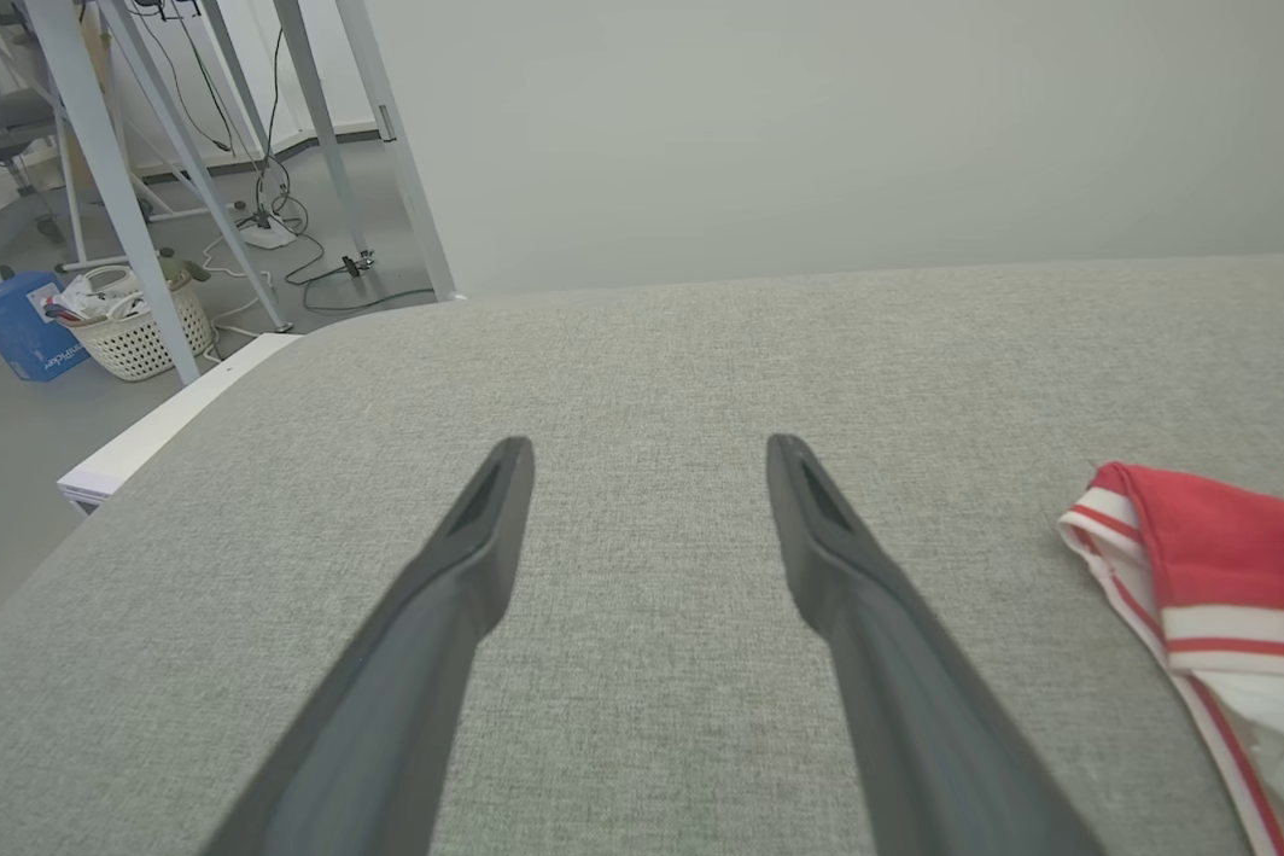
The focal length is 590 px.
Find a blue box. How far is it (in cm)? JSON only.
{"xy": [39, 345], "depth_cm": 127.2}
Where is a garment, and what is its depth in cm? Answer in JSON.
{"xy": [1245, 577], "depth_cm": 15.2}
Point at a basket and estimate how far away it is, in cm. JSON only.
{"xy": [124, 345], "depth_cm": 116.6}
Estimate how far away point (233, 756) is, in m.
0.181
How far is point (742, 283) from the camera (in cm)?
40.0
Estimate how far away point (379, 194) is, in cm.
207.0
